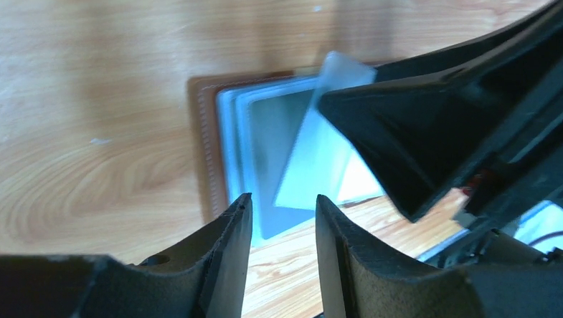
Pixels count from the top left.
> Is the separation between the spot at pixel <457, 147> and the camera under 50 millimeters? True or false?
false
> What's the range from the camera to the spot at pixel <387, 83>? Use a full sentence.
In camera coordinates, the spot at pixel <387, 83> has a depth of 138 millimeters.
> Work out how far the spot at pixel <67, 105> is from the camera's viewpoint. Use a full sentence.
The estimated depth of the spot at pixel <67, 105> from the camera is 124 millimeters.
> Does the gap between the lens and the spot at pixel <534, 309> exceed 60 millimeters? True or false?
false
